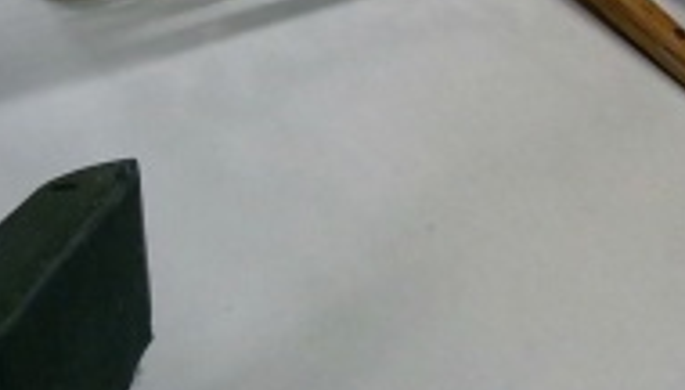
**i need the depth for the point at x=37, y=92
Options: 7.1 inches | 4.7 inches**
7.1 inches

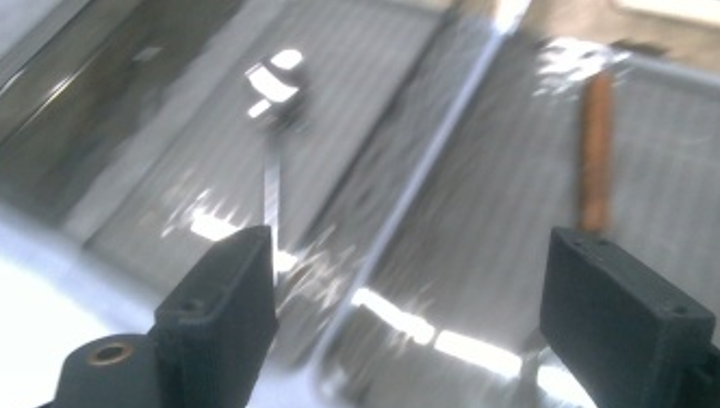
**i need the depth for the wooden-handled utensil located at x=595, y=150
Options: 18.6 inches | 5.5 inches | 10.1 inches**
10.1 inches

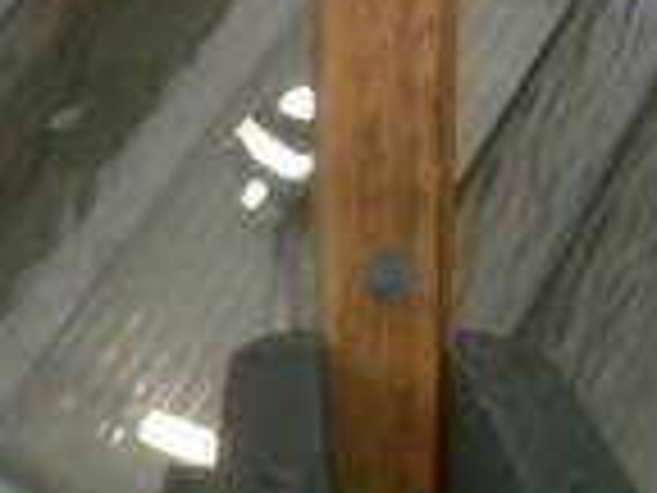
**i need the depth for the wooden handle located at x=385, y=70
Options: 9.0 inches | 3.5 inches | 2.2 inches | 5.6 inches**
3.5 inches

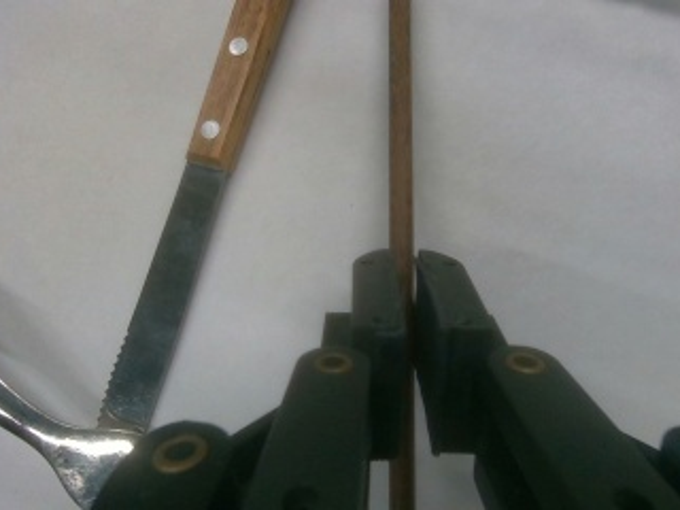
**i need the depth for the thin brown chopstick located at x=402, y=126
Options: 5.3 inches | 3.8 inches**
5.3 inches

